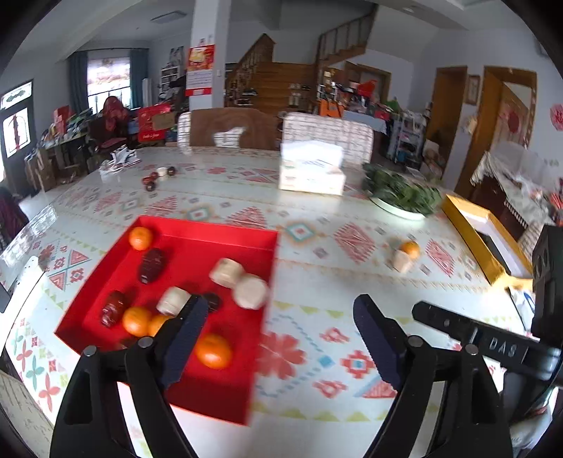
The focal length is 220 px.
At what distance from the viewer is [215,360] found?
16.1 cm

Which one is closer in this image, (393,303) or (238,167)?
(393,303)

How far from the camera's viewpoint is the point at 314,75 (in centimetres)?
251.8

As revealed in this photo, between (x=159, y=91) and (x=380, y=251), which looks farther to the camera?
(x=159, y=91)

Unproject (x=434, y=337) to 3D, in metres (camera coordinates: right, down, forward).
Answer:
(0.198, 0.129, 0.204)

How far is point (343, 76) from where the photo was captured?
2.564 metres

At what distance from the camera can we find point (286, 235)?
1.136 ft

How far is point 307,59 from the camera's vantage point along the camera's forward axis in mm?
3476

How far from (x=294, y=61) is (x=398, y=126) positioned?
260.8 centimetres

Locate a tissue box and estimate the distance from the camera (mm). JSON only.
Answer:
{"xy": [309, 173], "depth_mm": 436}

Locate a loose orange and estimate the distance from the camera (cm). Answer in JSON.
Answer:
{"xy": [410, 249], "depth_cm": 30.5}

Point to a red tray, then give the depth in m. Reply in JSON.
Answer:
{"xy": [246, 397], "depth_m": 0.153}

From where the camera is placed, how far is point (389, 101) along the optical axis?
140.38 inches

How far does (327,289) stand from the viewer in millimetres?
267

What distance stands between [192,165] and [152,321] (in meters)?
0.510

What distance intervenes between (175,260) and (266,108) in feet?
12.086

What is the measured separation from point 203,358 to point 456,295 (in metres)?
0.368

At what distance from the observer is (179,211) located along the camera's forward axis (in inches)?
14.90

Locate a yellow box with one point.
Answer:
(482, 239)

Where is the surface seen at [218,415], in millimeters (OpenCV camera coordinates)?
(-54, 155, 136)

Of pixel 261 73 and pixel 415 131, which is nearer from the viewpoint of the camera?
pixel 415 131
